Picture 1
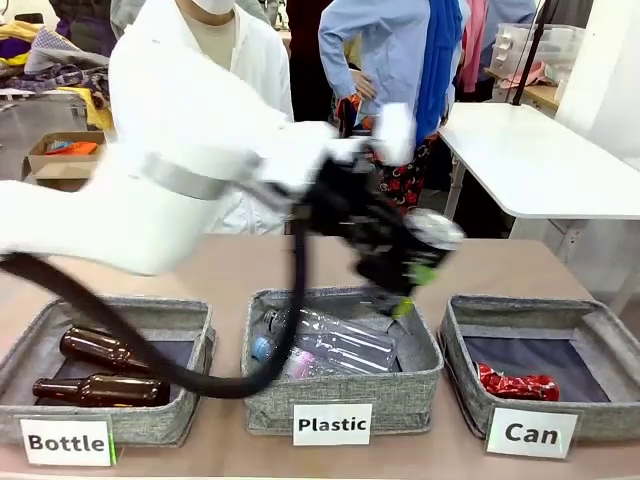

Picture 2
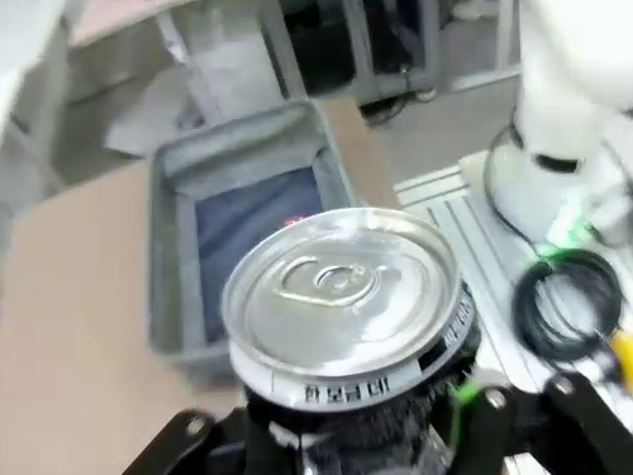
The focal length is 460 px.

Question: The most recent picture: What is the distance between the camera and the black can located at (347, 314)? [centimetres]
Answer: 9.8 centimetres

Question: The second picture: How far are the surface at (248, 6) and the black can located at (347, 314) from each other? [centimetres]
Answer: 188.4 centimetres

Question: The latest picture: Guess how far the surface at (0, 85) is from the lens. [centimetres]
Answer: 99.7 centimetres

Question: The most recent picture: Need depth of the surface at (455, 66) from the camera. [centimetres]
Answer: 196.4 centimetres

